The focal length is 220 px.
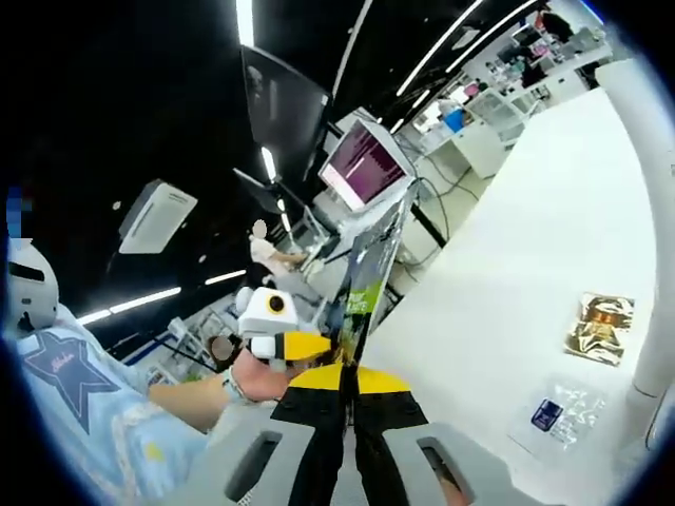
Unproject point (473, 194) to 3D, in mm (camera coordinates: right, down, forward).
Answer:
(1528, -881, 2425)

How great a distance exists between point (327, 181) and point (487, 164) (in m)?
2.388

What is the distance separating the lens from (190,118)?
1.418 metres

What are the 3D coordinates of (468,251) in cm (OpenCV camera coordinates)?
(20.8, -2.3, 36.0)

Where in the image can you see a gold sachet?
(599,328)

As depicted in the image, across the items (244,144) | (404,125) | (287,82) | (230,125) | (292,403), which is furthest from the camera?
(404,125)

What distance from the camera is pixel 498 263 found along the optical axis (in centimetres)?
27.4

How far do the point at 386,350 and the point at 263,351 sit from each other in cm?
21.0

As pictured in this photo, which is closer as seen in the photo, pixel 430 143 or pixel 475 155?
pixel 475 155

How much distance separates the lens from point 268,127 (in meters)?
0.685

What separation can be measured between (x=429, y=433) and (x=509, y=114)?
201.5 centimetres

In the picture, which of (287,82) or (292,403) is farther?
(287,82)

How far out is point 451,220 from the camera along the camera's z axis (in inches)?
93.84

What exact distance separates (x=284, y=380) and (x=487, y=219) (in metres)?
0.442

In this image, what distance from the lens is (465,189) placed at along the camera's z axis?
2.721 metres

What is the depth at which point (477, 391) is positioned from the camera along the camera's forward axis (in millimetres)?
163

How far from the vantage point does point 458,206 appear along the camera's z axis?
8.380 feet

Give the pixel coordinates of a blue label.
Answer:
(553, 414)

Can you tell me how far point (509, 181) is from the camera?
15.90 inches
